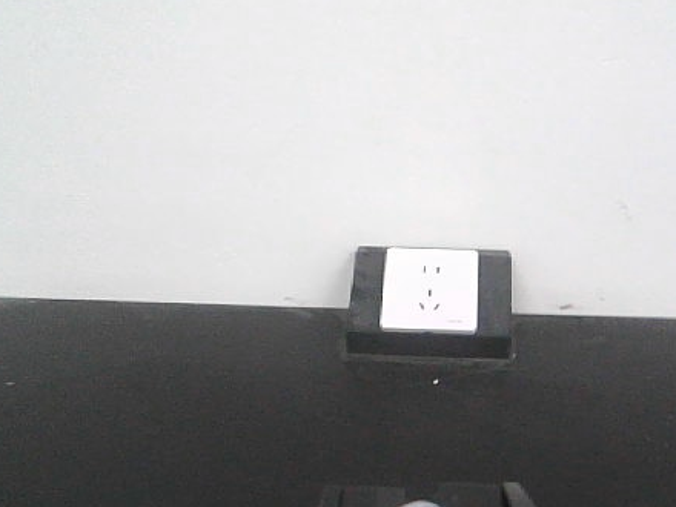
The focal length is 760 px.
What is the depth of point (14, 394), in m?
0.628
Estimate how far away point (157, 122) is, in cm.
67.7
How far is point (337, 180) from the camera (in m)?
0.694
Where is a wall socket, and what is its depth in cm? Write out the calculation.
Pixel: (429, 294)
Endpoints: (382, 289), (479, 292)
Size in the image = √((479 - 382)² + (292 - 289)²) = 97 px
Actual size ≈ 8.8 cm
Distance = focal length · actual size / size in the image = 760 · 8.8 / 97 = 68.9 cm
